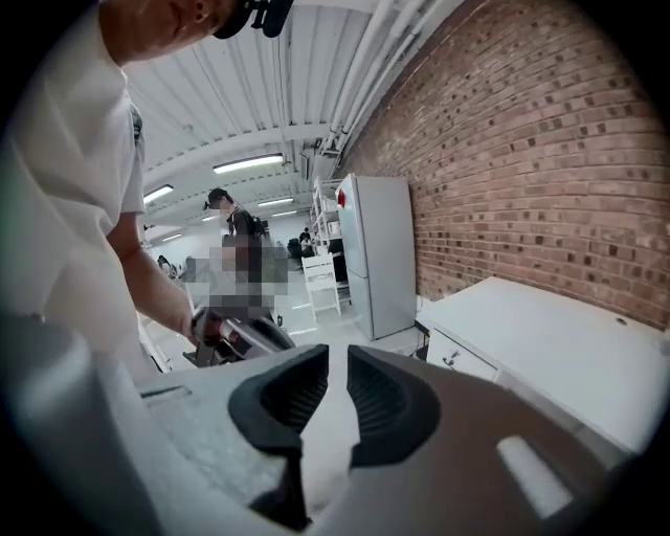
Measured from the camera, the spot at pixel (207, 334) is sixteen centimetres away.
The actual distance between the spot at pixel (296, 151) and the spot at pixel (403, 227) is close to two hundred seventy-eight centimetres.
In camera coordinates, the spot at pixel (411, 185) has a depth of one hundred twenty-nine centimetres.
